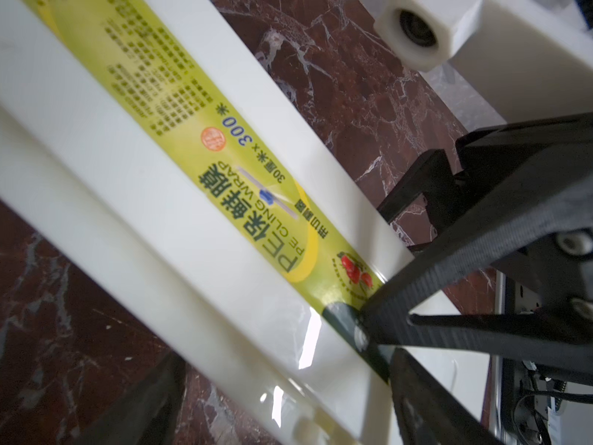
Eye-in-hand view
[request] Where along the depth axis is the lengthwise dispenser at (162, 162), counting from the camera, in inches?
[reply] about 2.8 in
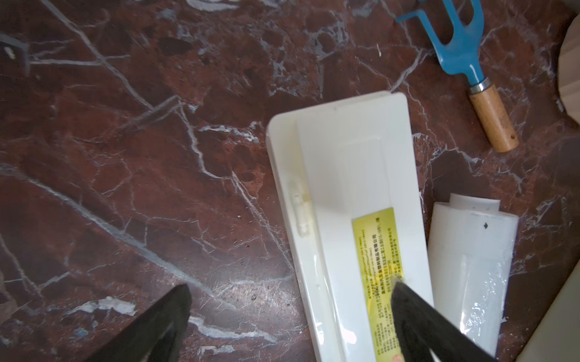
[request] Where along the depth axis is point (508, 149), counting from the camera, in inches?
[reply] about 9.5 in
